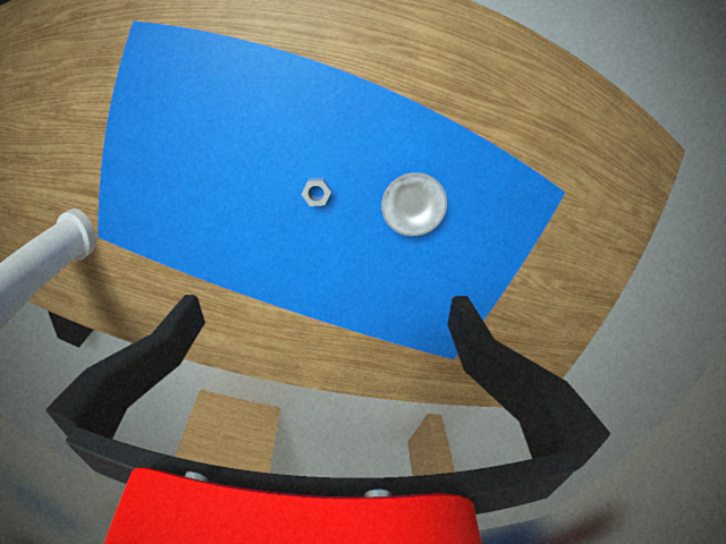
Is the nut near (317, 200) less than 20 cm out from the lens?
no
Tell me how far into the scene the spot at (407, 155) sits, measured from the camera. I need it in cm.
38.0 cm.
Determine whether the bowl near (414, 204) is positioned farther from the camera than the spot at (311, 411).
no
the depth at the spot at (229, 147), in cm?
36.4 cm or so.
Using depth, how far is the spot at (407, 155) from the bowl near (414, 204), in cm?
It's about 6.5 cm.
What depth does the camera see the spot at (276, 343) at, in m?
About 0.527 m.
